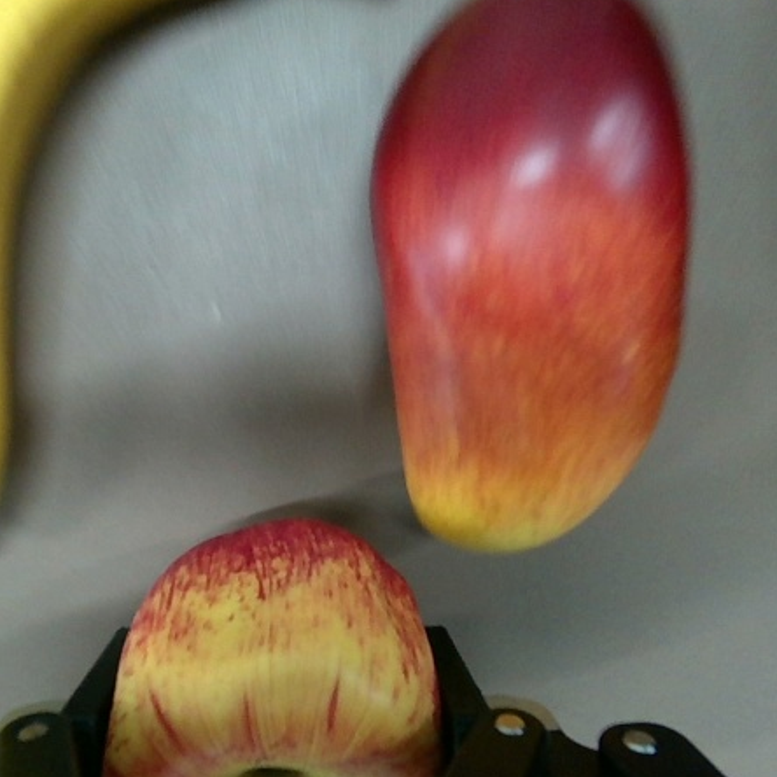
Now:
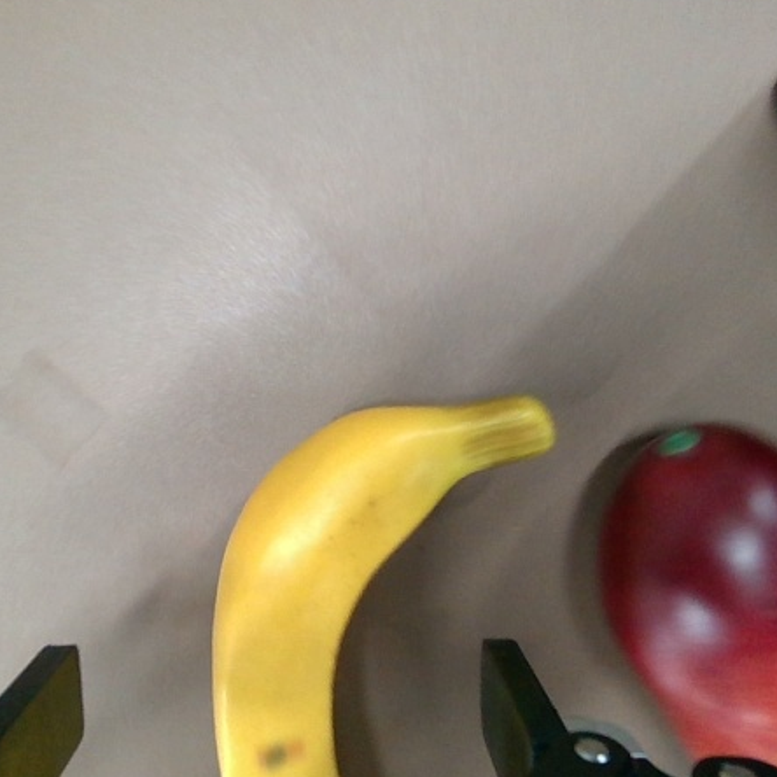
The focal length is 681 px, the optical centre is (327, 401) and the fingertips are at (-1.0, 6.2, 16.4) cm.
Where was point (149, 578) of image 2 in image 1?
out of view
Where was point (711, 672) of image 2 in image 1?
[441, 178]
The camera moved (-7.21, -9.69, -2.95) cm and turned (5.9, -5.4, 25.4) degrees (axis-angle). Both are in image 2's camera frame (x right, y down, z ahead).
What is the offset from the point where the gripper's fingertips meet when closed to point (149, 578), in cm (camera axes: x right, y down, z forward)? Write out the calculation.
Match in image 1: out of view, so can't triangulate
Depth by eye: about 20.1 cm
Right of the camera = (x - centre x) * depth / focal length = (149 - 327) * 20.1 / 681 = -5.3 cm
Down from the camera = (y - centre y) * depth / focal length = (578 - 401) * 20.1 / 681 = 5.2 cm
Offset = (right, down, depth) - fingertips = (-5.3, 5.2, 20.1) - (-1.0, 6.2, 16.4) = (-4.3, -1.0, 3.7) cm
Between the fingers? no
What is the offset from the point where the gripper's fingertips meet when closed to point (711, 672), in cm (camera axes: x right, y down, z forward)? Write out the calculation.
Match in image 1: (441, 178)
Lens distortion: small
With the camera's turn undone = (441, 178) rotated by (-5.9, 5.4, -25.4) degrees = (411, 209)
Parallax in y = 209 - 672 = -463 px
Pixels from centre = 209 - 401 = -192 px
Depth = (focal length * move down - pixels from centre * move ahead) / parallax = (681 * (-9.69) - (-192) * (-2.95)) / (-463) = (-6598.89 - 566.4) / (-463) = -7165.29 / (-463) = 15.5 cm
Right of the camera: about 8.9 cm
Down from the camera: about 6.3 cm
Offset = (right, down, depth) - fingertips = (8.9, 6.3, 15.5) - (-1.0, 6.2, 16.4) = (9.9, 0.1, -0.9) cm
Between the fingers? no
